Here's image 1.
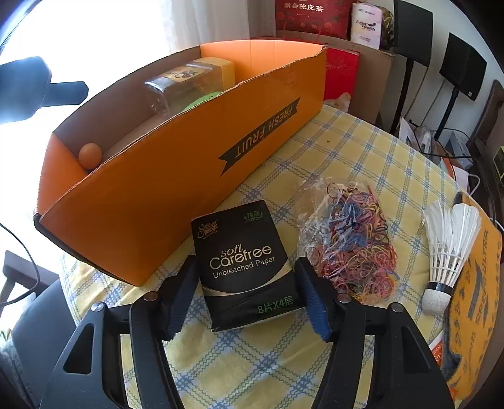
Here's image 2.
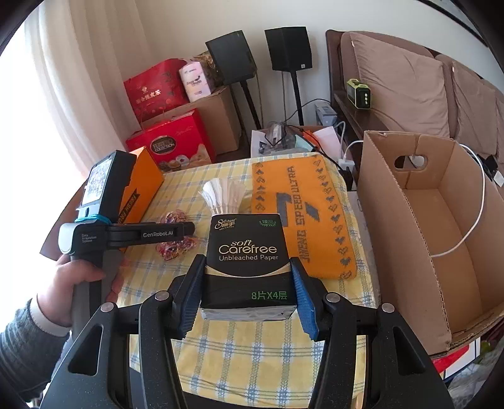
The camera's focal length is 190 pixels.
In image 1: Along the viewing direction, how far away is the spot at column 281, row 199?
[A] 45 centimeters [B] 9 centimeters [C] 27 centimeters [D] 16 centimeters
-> [D]
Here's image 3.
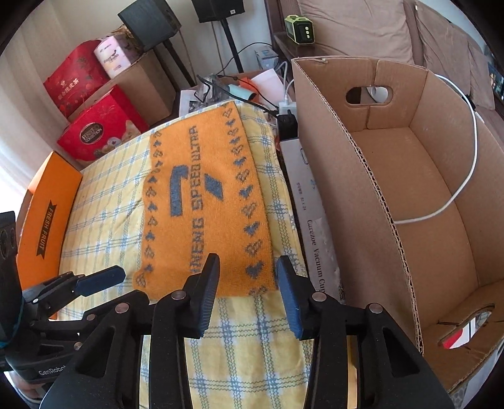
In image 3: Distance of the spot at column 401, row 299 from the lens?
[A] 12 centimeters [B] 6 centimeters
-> [B]
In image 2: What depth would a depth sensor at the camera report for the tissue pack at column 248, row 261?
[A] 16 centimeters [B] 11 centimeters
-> [B]
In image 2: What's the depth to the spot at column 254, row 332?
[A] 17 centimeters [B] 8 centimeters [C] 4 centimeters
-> [A]
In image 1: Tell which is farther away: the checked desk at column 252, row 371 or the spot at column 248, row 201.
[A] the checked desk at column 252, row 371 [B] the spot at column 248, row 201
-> [B]
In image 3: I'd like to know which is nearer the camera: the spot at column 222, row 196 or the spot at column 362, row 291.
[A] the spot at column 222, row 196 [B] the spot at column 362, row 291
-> [B]
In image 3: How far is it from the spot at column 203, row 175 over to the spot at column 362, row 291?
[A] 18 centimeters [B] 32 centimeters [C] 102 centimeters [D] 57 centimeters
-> [A]
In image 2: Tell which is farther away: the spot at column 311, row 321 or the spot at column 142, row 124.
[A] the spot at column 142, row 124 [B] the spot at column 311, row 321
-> [A]
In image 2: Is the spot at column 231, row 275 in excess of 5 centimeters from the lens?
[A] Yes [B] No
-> [A]
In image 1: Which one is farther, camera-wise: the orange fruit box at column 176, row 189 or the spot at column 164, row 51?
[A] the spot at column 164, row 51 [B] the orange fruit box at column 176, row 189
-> [A]
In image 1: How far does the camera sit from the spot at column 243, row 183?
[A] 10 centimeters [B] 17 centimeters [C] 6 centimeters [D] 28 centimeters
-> [B]
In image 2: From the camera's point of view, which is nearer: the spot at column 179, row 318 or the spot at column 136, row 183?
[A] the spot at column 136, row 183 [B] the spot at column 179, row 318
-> [B]
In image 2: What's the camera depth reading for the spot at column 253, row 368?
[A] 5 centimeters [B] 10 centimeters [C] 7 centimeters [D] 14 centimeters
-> [D]
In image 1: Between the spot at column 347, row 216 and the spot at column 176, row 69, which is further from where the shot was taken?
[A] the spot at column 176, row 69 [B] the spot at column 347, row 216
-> [A]
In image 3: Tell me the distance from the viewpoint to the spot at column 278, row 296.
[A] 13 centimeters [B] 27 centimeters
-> [A]
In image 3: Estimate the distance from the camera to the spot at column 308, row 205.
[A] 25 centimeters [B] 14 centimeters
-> [A]
